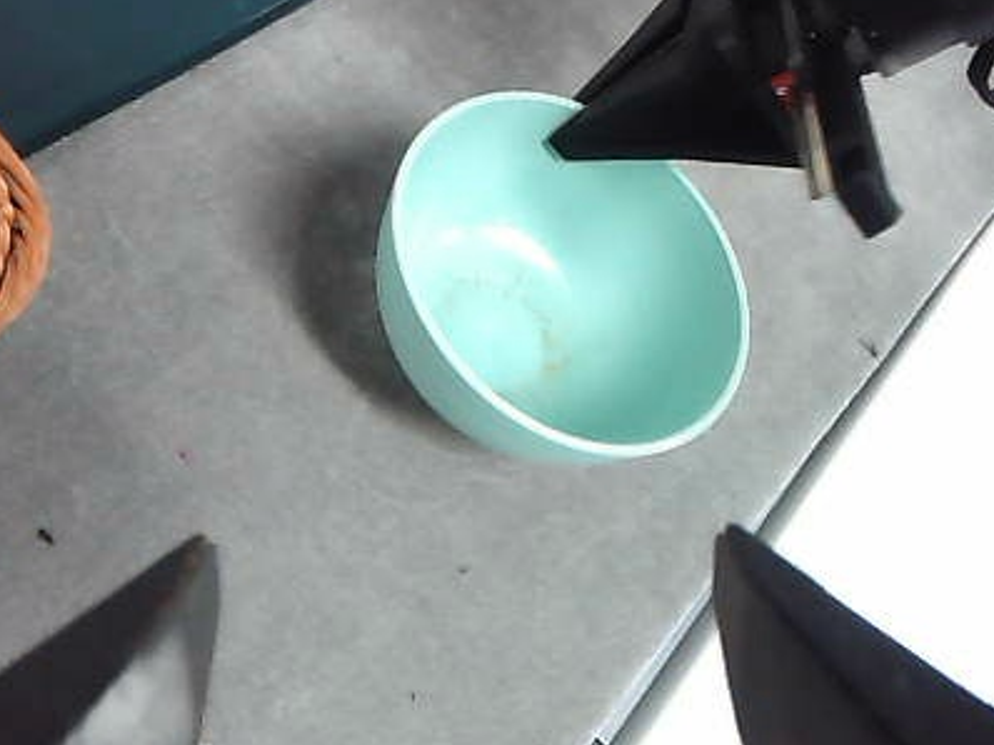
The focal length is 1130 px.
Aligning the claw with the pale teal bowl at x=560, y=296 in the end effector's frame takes 0.030 m to the right and 0.070 m down.
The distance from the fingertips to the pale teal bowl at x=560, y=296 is 0.278 m.
